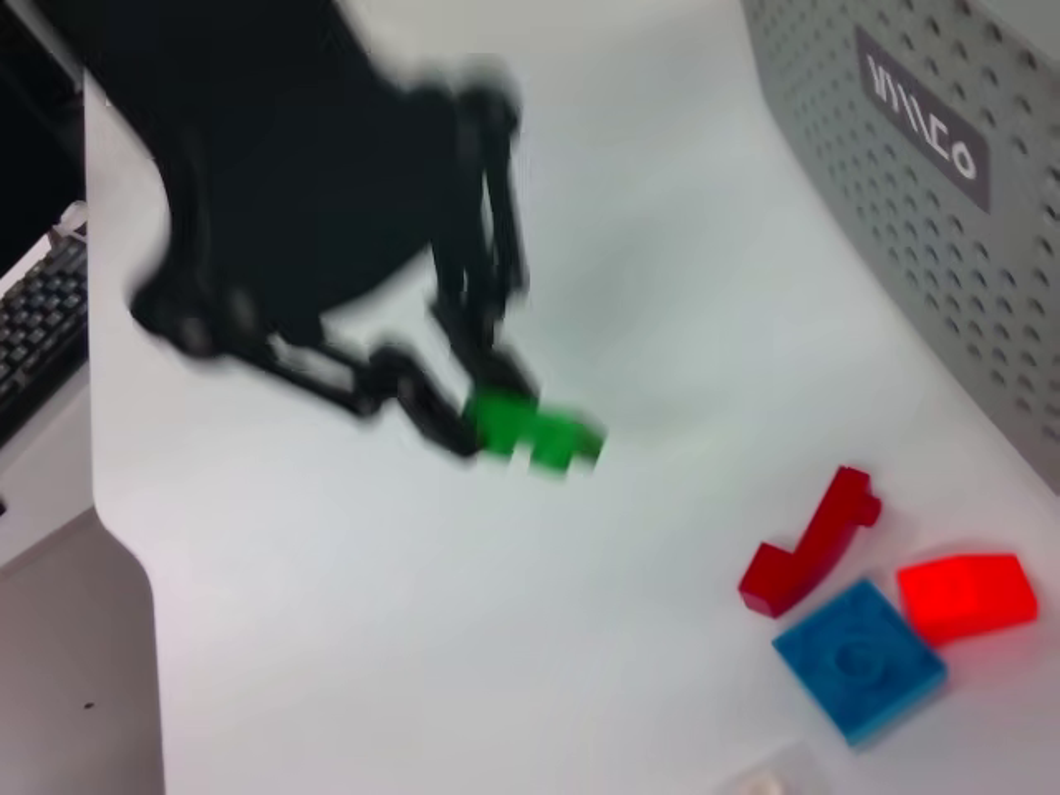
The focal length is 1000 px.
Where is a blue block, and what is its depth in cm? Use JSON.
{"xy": [855, 653], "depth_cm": 26.3}
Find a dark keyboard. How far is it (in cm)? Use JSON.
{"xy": [45, 307], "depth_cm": 81.9}
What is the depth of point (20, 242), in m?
0.745
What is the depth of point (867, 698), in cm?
25.6
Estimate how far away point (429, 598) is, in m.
0.329
